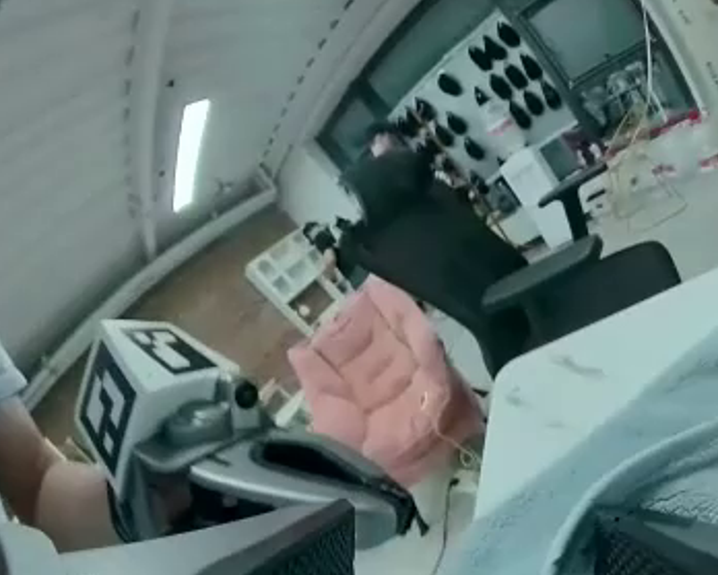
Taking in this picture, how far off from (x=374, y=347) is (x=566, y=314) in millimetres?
935

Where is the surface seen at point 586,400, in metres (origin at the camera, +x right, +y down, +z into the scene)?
(0.145, 0.071, 0.156)

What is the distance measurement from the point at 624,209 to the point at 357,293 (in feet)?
6.882

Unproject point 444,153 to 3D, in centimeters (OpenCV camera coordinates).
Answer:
(83.7, -147.6, 328.5)

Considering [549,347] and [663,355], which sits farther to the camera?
[549,347]

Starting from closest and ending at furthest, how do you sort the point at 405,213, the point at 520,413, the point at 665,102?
the point at 520,413 < the point at 405,213 < the point at 665,102

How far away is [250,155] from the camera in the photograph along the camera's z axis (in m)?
4.139

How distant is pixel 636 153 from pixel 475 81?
66.40 inches

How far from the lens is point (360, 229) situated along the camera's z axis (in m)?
0.829

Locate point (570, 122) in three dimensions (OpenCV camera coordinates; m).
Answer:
(1.731, -1.604, 2.309)

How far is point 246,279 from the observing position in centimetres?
425.3

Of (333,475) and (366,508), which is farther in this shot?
(333,475)

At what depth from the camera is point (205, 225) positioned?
13.445 feet

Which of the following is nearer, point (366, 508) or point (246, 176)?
point (366, 508)

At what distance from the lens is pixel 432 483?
1240mm

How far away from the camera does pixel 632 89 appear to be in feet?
5.833

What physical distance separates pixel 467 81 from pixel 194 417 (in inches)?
137.78

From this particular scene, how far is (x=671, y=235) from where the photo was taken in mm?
1245

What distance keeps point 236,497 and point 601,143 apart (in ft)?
10.572

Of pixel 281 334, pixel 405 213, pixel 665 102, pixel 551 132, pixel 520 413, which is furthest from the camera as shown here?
pixel 281 334

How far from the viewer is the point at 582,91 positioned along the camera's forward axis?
2.086 meters

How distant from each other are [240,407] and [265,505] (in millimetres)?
77

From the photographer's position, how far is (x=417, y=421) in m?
1.032
